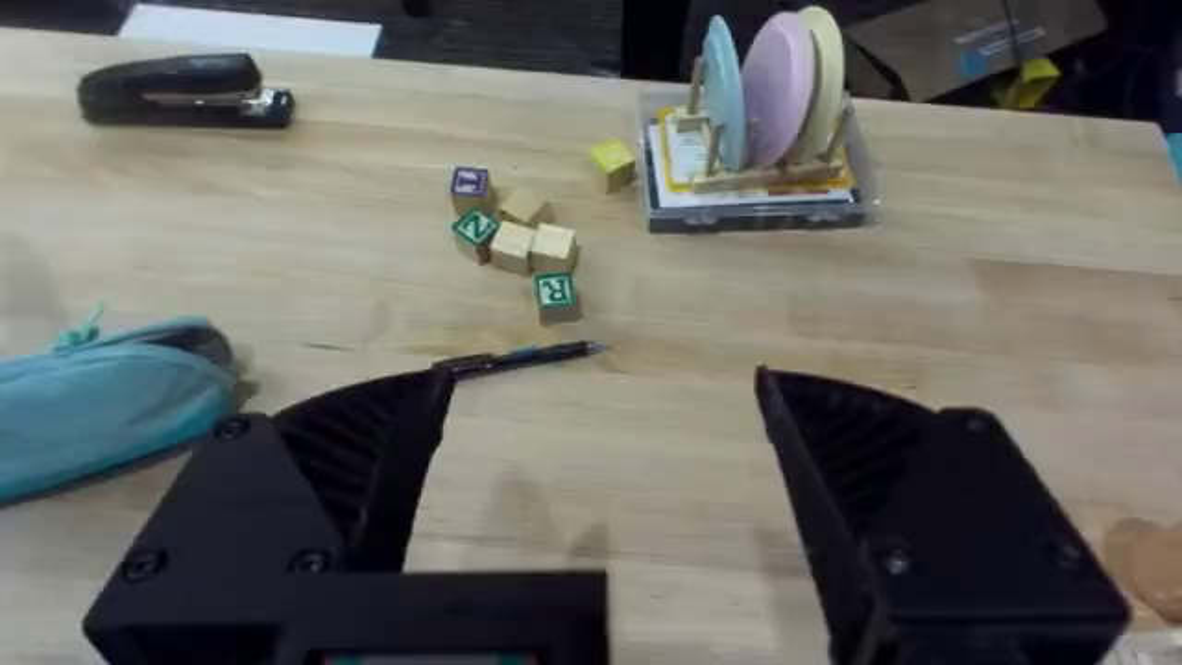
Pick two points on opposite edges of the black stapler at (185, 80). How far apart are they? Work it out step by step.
Actual size ≈ 6.4 cm
Opposite edges: (184, 124), (186, 56)
Size in pixels = √((186 − 184)² + (124 − 56)²) = 68 px
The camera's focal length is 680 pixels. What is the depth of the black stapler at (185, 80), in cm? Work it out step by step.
Depth = focal length × actual size ÷ size in pixels = 680 × 6.4 ÷ 68 = 64.0 cm
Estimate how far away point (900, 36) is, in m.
1.620
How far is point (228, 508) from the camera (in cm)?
11.8
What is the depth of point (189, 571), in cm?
10.6
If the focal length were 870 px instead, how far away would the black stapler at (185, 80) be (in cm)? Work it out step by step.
Depth = focal length × actual size ÷ size in pixels = 870 × 6.4 ÷ 68 = 81.9 cm
